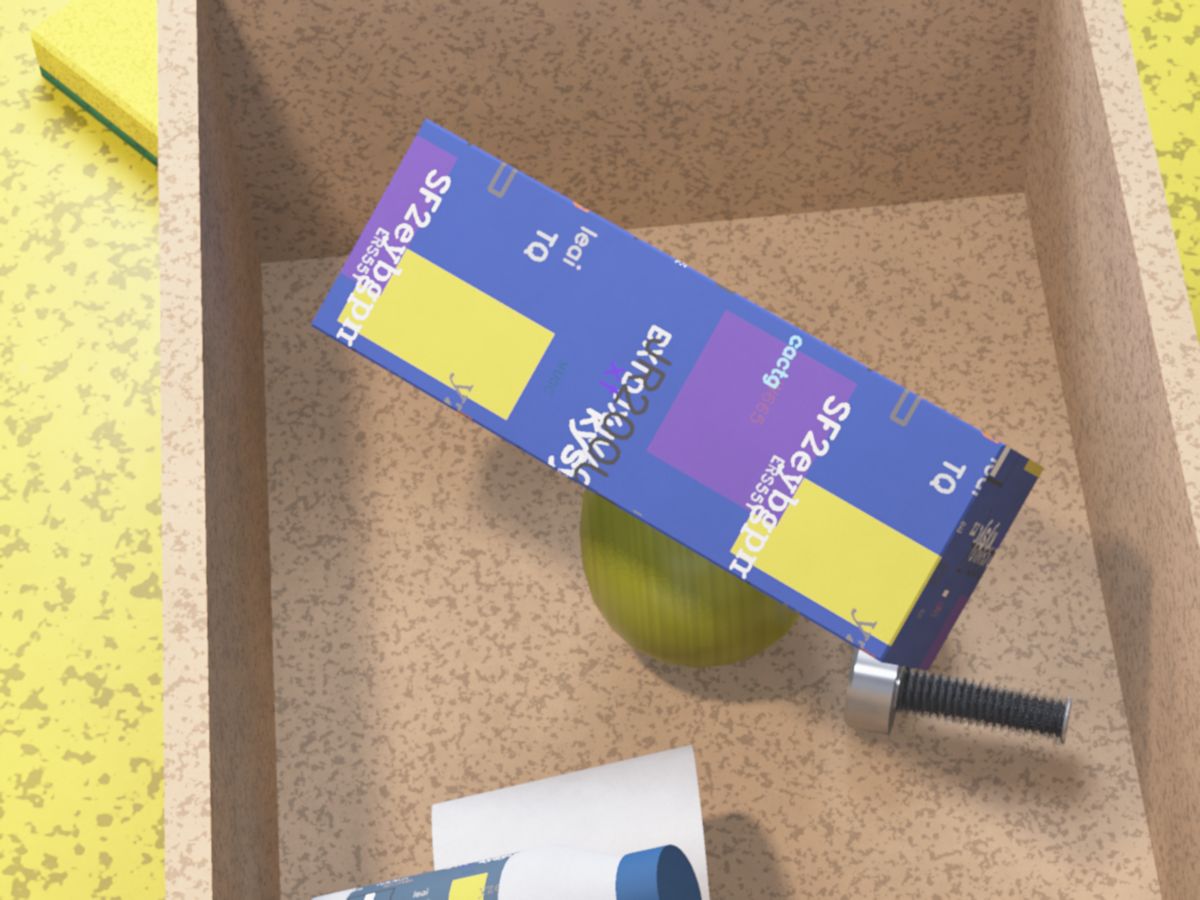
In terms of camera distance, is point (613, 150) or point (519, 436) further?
point (613, 150)

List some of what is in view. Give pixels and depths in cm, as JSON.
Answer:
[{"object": "bolt", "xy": [944, 698], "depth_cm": 110.8}]

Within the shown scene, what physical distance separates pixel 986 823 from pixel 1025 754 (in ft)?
0.094

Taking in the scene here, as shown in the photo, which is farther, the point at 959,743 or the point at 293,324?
the point at 293,324

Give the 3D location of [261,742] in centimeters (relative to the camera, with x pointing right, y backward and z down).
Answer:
(-10.6, -108.5, 9.1)

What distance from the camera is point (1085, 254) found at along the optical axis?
111.8 centimetres

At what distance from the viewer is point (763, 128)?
47.58 inches

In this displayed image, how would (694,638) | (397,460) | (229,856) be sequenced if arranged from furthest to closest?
(397,460) → (694,638) → (229,856)

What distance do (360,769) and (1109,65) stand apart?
0.328 meters

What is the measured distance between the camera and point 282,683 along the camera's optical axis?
3.759ft

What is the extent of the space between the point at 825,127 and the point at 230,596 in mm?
303

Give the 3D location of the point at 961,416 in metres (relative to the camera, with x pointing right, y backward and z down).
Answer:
(0.124, -1.194, -0.012)

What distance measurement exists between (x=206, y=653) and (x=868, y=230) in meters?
0.377

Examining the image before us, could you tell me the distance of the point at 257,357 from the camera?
3.928 ft

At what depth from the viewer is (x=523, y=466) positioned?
119.1 cm

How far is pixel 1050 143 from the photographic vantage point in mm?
1173

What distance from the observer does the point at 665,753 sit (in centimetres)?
105.5

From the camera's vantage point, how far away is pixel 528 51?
1.166 m
